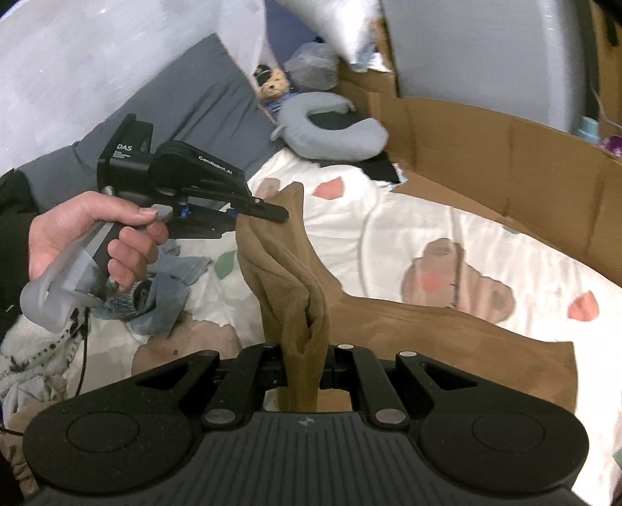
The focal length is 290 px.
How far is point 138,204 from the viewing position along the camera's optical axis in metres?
0.221

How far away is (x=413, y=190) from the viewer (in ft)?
2.185

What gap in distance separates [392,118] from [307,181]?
30.1 cm

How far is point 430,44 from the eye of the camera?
47.8 cm

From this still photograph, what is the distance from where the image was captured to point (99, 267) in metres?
0.197

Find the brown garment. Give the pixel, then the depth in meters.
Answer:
(447, 335), 0.329 meters

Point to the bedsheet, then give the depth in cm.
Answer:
(408, 218), 54.2 cm

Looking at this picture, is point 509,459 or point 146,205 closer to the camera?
point 509,459

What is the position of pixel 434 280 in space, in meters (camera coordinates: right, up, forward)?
(0.193, -0.025, 0.419)

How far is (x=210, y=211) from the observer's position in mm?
276

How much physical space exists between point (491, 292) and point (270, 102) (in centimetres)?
77.6

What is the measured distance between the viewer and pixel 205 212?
10.78 inches

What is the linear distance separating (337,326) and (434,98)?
58.4cm

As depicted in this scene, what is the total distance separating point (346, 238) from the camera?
1.784 feet

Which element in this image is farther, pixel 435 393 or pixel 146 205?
pixel 146 205

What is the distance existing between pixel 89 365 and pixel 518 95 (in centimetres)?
101.2

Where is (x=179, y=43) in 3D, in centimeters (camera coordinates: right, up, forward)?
(-37.1, 63.1, 58.4)

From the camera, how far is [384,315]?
386 millimetres

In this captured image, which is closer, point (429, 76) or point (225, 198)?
point (225, 198)
